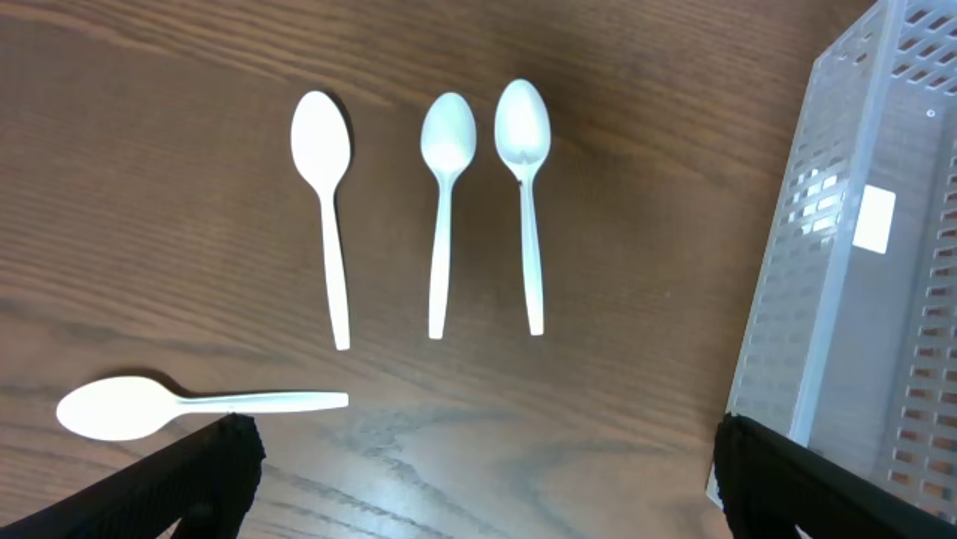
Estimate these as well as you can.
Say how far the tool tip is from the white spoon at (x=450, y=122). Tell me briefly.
Measured from the fingertips, the white spoon at (x=450, y=122) is 27.1 cm away.
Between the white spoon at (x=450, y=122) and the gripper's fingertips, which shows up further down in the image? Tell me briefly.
In the image, the gripper's fingertips appear further down.
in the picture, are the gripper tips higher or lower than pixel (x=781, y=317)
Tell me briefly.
The gripper tips are lower in the picture.
